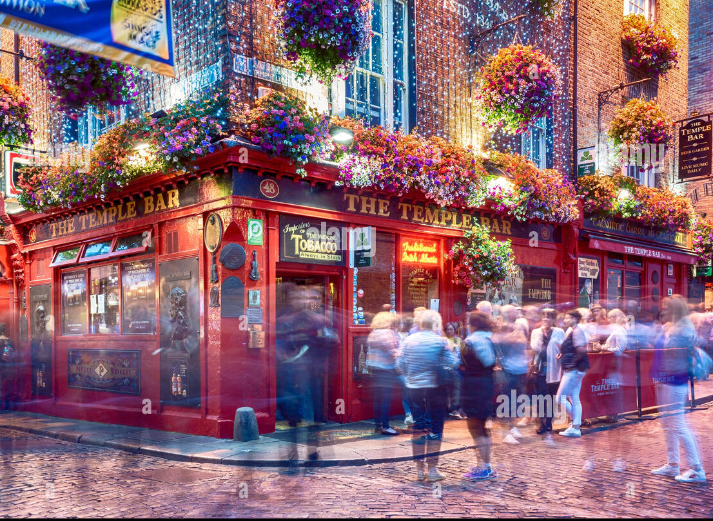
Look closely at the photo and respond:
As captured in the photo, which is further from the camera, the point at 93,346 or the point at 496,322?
the point at 93,346

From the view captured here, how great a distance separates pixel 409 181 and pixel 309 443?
519 centimetres

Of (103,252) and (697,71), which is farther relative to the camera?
(697,71)

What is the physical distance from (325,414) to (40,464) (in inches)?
189

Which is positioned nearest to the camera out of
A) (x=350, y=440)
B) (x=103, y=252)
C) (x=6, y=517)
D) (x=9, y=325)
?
(x=6, y=517)

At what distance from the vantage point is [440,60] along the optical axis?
46.2 feet

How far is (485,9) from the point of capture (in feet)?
50.0

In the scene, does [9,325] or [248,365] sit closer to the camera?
[248,365]

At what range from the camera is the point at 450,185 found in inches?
492

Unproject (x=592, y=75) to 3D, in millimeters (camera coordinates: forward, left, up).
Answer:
(18276, -6377, 5012)

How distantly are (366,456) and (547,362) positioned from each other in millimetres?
3659

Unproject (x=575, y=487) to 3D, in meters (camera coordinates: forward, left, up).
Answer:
(7.15, -2.33, -2.42)

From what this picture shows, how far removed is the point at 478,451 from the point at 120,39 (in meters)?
5.77

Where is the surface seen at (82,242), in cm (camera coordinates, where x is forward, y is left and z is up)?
(1361, 564, 37)

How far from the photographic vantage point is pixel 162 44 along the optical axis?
6.89 m

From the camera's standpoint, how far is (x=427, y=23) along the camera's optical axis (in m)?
13.8

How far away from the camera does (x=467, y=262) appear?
536 inches

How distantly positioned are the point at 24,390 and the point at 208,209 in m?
8.10

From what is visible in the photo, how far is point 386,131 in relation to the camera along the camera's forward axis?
39.5 ft

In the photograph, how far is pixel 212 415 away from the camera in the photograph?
10.4m

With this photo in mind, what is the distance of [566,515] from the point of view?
606 cm

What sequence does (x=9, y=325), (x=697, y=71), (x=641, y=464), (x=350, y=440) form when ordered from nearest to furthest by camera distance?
(x=641, y=464)
(x=350, y=440)
(x=9, y=325)
(x=697, y=71)
